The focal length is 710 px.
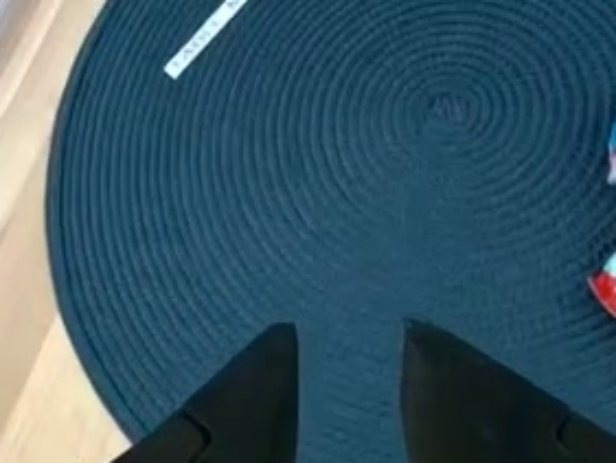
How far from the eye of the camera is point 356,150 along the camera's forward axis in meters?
0.31

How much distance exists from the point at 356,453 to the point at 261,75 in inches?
6.79

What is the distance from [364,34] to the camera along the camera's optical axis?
0.33 metres

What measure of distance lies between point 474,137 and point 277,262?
9.7 cm

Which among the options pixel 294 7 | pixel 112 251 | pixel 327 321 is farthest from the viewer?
pixel 294 7

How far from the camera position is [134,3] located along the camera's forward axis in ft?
1.18

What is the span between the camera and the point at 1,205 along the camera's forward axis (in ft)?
1.10

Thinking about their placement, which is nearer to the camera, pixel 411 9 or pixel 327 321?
pixel 327 321

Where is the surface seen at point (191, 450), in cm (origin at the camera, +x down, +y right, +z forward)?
(2.0, -1.1, 6.5)

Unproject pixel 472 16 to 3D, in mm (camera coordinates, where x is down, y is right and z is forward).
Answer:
(-96, 73, 321)

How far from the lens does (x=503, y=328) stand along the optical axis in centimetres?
27.3

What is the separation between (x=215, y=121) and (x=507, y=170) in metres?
0.13

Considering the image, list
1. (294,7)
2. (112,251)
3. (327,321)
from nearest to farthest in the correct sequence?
(327,321)
(112,251)
(294,7)

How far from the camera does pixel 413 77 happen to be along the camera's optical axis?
0.32m

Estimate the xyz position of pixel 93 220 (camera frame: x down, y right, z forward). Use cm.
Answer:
(-0.5, -9.9, 32.1)

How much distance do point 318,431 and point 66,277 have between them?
132 millimetres

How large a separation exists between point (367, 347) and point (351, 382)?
15 mm

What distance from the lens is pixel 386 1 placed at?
1.092ft

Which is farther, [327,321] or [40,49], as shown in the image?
[40,49]

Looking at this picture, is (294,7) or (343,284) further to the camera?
(294,7)

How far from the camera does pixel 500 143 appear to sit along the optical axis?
29.8 cm

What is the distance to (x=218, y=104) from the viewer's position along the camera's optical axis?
1.083 feet
